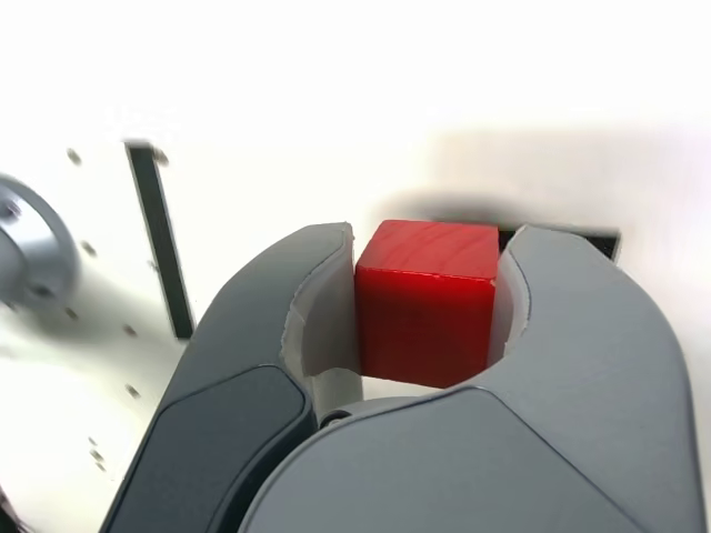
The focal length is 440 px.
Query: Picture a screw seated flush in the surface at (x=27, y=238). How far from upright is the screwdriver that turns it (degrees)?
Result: 38
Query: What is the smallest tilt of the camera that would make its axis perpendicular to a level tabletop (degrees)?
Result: 29
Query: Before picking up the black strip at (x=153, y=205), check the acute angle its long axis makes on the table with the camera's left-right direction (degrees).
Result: 88
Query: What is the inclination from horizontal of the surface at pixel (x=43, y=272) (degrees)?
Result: 35
